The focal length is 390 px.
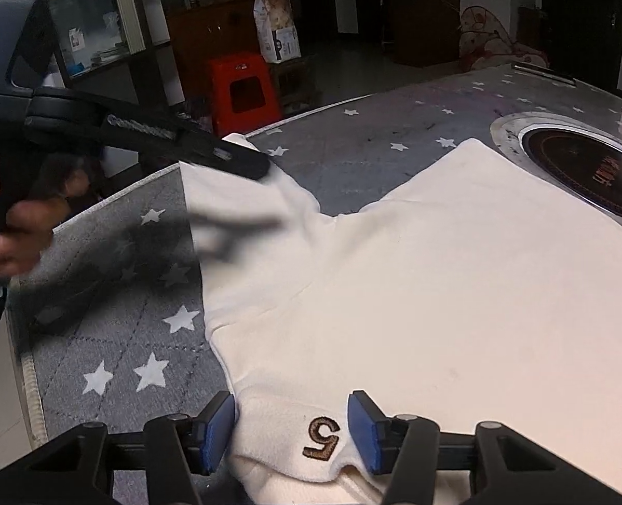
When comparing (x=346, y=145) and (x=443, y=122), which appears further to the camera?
(x=443, y=122)

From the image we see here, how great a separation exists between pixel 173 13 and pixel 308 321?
207.3 cm

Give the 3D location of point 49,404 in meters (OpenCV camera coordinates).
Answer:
(-0.157, 0.086, 0.178)

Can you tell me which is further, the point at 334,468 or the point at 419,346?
the point at 419,346

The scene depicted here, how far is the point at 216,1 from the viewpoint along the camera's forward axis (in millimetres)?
1891

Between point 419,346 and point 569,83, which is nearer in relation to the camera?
point 419,346

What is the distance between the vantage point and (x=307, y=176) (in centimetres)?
34.7

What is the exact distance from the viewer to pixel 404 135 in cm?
41.1

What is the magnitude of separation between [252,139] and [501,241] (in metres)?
0.300

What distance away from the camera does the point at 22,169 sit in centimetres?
14.8

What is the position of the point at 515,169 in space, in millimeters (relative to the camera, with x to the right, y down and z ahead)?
(193, -83, 323)

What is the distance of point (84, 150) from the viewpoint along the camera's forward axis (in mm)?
148

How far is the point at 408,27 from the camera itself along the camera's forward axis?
3231 millimetres

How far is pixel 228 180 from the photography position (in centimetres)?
34.0

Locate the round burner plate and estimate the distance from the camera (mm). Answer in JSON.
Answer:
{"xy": [602, 181], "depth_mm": 343}

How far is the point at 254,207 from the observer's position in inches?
12.00

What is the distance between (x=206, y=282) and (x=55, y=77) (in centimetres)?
171.1

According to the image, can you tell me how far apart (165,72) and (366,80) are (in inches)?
72.06
